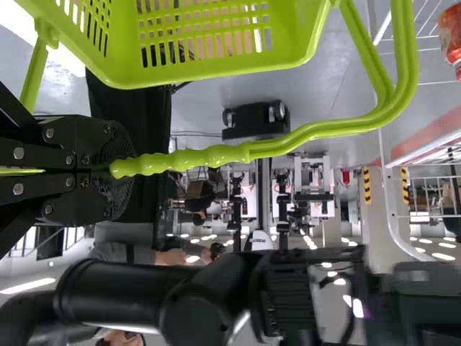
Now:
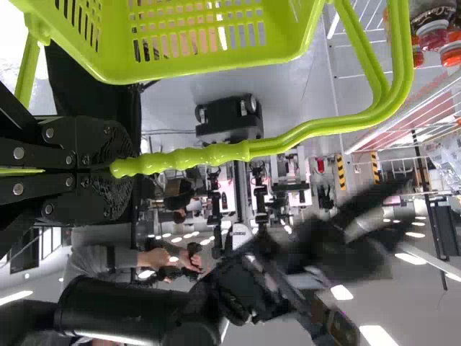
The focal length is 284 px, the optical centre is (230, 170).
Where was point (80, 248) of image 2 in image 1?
[100, 244]
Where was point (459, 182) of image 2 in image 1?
out of view
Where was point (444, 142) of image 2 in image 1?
out of view
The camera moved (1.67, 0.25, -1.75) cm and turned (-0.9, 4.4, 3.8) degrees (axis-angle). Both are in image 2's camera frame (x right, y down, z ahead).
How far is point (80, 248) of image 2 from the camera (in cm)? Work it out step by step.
Same point in image 1: (100, 244)
Lens distortion: small
Without the rotation = (100, 244) rotated by (0.9, -4.4, -3.8) degrees = (79, 251)
Parallax in y = 251 - 248 = 3 px, too small to triangulate
Estimated depth ≈ 107.4 cm
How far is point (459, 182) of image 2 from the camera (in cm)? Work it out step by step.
Same point in image 1: out of view, so can't triangulate
Estimated depth ≈ 50.1 cm
